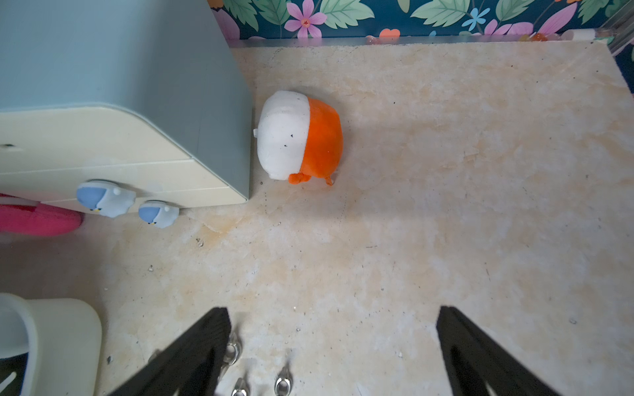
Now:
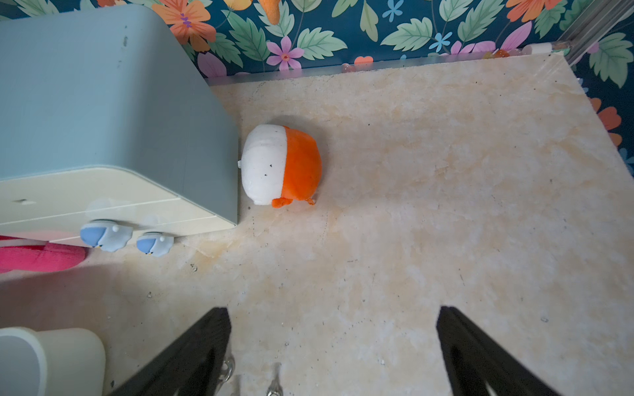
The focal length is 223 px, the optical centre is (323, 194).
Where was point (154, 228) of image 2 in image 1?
[158, 196]
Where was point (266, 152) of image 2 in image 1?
[288, 120]
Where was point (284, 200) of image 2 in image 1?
[302, 176]
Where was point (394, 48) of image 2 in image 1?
[425, 21]
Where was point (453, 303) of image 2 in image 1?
[476, 298]
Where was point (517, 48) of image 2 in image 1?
[556, 32]
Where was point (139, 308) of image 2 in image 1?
[139, 282]
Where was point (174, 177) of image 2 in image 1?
[188, 134]
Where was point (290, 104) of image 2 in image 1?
[309, 74]
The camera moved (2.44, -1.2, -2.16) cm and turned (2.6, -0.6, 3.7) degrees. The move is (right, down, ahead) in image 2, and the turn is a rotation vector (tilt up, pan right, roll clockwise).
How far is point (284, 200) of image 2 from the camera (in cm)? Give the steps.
Same point in image 1: (302, 176)
Lens distortion: small
Corrected for the turn = (302, 176) rotated by (-2.6, 0.6, -3.7) degrees = (304, 187)
Disparity in x = 304 - 284 = 20 px
Pixels from centre = 304 - 323 = -19 px
Depth = (focal length × move right - pixels from centre × move ahead) / disparity = (223 × 2.44 - (-19) × (-2.16)) / 20 = (544.12 - 41.04) / 20 = 503.08 / 20 = 25.2 cm
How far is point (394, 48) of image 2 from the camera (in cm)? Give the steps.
Same point in image 1: (425, 21)
Lens distortion: small, but non-square pixels can throw off triangulation
Estimated depth ≈ 36.9 cm
